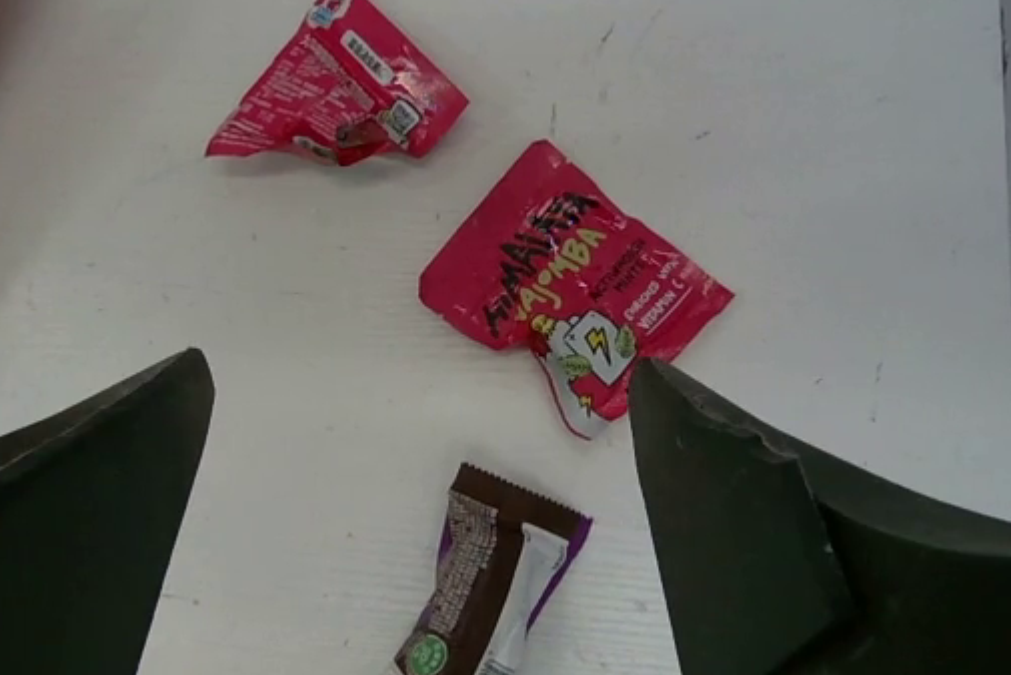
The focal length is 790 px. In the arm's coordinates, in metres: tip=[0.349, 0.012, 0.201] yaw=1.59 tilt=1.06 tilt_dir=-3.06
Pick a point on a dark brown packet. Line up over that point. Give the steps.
Dark brown packet: pixel (511, 541)
Going straight down, the gripper lands at: (482, 400)
Offset right in the picture ≈ 0.013 m
Offset up in the picture ≈ -0.054 m
Picture right, in the arm's axes = (cos(yaw), sin(yaw)) = (cos(1.59), sin(1.59)) = (-0.019, 1.000)
Picture up, in the arm's axes = (-sin(yaw), cos(yaw)) = (-1.000, -0.019)
Move = offset right × picture right + offset up × picture up = 0.013 × (-0.019, 1.000) + (-0.054) × (-1.000, -0.019) = (0.054, 0.014) m
Goal = tip + move = (0.349, 0.012) + (0.054, 0.014) = (0.403, 0.026) m
Length of the move = √(0.054² + 0.014²) = 0.056 m
Lined up before moving (within 0.02 m)? 0.056 ≥ 0.02, so no
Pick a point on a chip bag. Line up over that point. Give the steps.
Chip bag: pixel (555, 275)
Going straight down, the gripper lands at: (482, 400)
Offset right in the picture ≈ 0.031 m
Offset up in the picture ≈ 0.051 m
Picture right, in the arm's axes = (cos(yaw), sin(yaw)) = (cos(1.59), sin(1.59)) = (-0.019, 1.000)
Picture up, in the arm's axes = (-sin(yaw), cos(yaw)) = (-1.000, -0.019)
Move = offset right × picture right + offset up × picture up = 0.031 × (-0.019, 1.000) + 0.051 × (-1.000, -0.019) = (-0.052, 0.030) m
Goal = tip + move = (0.349, 0.012) + (-0.052, 0.030) = (0.297, 0.042) m
Length of the move = √((-0.052)² + 0.030²) = 0.060 m
Lined up before moving (within 0.02 m)? 0.060 ≥ 0.02, so no
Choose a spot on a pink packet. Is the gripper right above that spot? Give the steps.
Pink packet: pixel (351, 91)
Going straight down, the gripper lands at: (482, 400)
Offset right in the picture ≈ -0.054 m
Offset up in the picture ≈ 0.128 m
Picture right, in the arm's axes = (cos(yaw), sin(yaw)) = (cos(1.59), sin(1.59)) = (-0.019, 1.000)
Picture up, in the arm's axes = (-sin(yaw), cos(yaw)) = (-1.000, -0.019)
Move = offset right × picture right + offset up × picture up = -0.054 × (-0.019, 1.000) + 0.128 × (-1.000, -0.019) = (-0.127, -0.056) m
Goal = tip + move = (0.349, 0.012) + (-0.127, -0.056) = (0.222, -0.044) m
Length of the move = √((-0.127)² + (-0.056)²) = 0.139 m
Lined up (within 0.02 m)? 0.139 ≥ 0.02, so no
